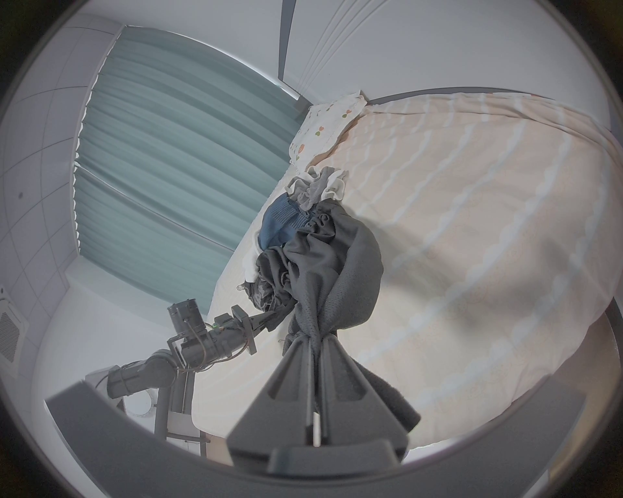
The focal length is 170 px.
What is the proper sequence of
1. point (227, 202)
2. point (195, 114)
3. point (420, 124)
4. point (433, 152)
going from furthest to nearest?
point (227, 202) → point (195, 114) → point (420, 124) → point (433, 152)

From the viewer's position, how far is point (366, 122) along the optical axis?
1.595ft

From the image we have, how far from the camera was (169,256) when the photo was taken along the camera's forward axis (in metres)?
1.789

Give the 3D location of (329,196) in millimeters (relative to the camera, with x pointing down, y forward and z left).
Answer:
(-133, 411, -48)

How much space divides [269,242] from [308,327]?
17.24 inches

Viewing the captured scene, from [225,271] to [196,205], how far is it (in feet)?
2.539

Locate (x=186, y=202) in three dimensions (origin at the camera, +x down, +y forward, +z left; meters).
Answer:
(-0.486, 1.474, 1.305)

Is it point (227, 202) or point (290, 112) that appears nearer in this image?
point (290, 112)

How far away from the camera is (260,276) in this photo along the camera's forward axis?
0.491 metres

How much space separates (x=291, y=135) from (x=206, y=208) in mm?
1130

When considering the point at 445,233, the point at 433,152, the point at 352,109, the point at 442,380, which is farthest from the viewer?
the point at 352,109

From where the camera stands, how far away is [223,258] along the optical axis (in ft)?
6.485

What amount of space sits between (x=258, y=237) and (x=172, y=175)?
158.5cm

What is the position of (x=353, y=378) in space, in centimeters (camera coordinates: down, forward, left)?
(5.0, 5.4, -1.7)

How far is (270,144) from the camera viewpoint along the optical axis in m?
1.374

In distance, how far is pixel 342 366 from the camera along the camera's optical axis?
0.200 feet

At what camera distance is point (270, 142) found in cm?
136.6

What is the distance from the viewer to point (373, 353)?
188 millimetres

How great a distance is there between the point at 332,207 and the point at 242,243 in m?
1.221

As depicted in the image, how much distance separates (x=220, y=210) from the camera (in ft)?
5.329

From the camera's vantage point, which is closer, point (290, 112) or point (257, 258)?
point (257, 258)

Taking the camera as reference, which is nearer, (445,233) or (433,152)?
(445,233)

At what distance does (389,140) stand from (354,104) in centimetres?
33.1
